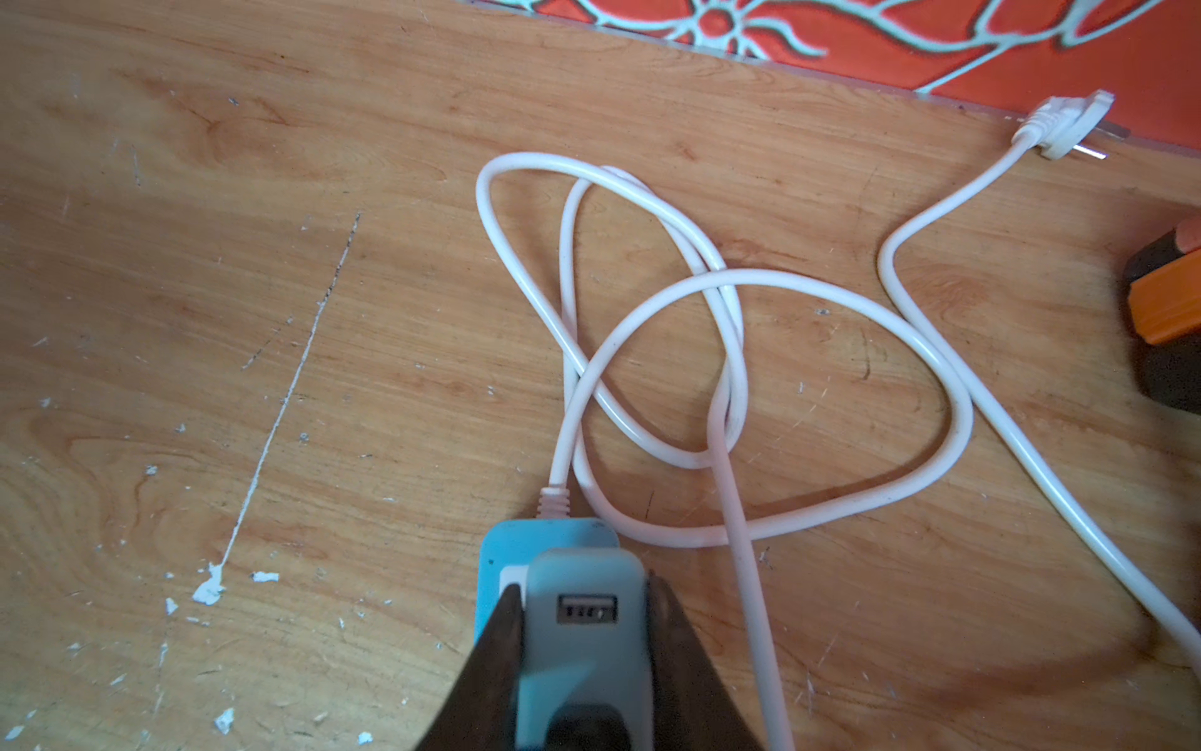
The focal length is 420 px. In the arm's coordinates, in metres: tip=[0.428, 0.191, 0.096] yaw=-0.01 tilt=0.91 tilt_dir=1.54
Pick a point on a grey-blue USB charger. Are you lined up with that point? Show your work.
Grey-blue USB charger: at (585, 624)
Where the gripper would land, going straight down: (590, 606)
Gap right in the picture: about -0.001 m
Gap up in the picture: about -0.003 m
Picture right, in the arm's axes = (cos(yaw), sin(yaw)) = (cos(-0.01), sin(-0.01)) = (1.000, -0.010)
Picture up, in the arm's axes = (-sin(yaw), cos(yaw)) = (0.010, 1.000)
Move = gap right * picture right + gap up * picture up = -0.001 * (1.000, -0.010) + (-0.003) * (0.010, 1.000) = (-0.001, -0.003) m
Goal = tip + move = (0.428, 0.191) + (-0.001, -0.003) = (0.427, 0.188) m
Distance to move = sqrt((-0.001)^2 + (-0.003)^2) = 0.003 m
Lined up (within 0.02 m)? 0.003 < 0.02, so yes
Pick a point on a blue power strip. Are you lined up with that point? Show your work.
Blue power strip: at (507, 546)
Where the gripper would land, going straight down: (590, 606)
Gap right in the picture: about -0.027 m
Gap up in the picture: about 0.015 m
Picture right, in the arm's axes = (cos(yaw), sin(yaw)) = (cos(-0.01), sin(-0.01)) = (1.000, -0.010)
Picture up, in the arm's axes = (-sin(yaw), cos(yaw)) = (0.010, 1.000)
Move = gap right * picture right + gap up * picture up = -0.027 * (1.000, -0.010) + 0.015 * (0.010, 1.000) = (-0.027, 0.015) m
Goal = tip + move = (0.428, 0.191) + (-0.027, 0.015) = (0.401, 0.206) m
Distance to move = sqrt((-0.027)^2 + 0.015^2) = 0.031 m
Lined up (within 0.02 m)? 0.031 >= 0.02, so no
